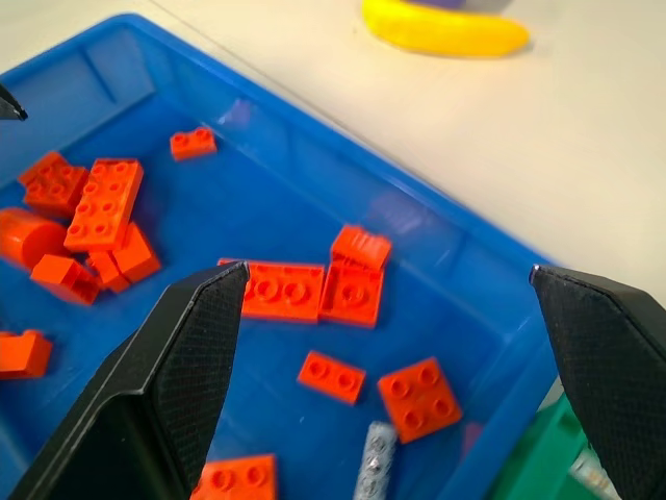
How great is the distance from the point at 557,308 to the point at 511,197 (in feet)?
0.557

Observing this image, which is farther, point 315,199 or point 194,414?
point 315,199

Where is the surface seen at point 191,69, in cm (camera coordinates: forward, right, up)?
(26.2, -8.8, 11.6)

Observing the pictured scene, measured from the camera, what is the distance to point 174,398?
6.2cm

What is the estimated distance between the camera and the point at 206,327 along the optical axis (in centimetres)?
7.5

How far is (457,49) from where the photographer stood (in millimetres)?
332

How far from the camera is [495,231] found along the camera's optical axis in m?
0.176

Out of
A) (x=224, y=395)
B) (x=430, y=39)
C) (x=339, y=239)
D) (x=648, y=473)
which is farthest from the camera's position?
(x=430, y=39)

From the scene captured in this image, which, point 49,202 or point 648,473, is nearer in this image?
point 648,473

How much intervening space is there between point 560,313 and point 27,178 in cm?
30.8

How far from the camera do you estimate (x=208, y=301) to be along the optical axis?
7.7 centimetres

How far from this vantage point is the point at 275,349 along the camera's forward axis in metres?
0.206

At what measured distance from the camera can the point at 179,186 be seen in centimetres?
26.9

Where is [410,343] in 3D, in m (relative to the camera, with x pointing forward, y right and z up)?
(0.205, 0.041, -0.047)

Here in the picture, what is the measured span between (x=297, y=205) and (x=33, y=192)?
0.547 feet

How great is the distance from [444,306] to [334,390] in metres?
0.072

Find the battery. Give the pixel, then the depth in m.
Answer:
(374,459), 0.171 m

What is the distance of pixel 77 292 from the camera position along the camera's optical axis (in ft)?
0.717
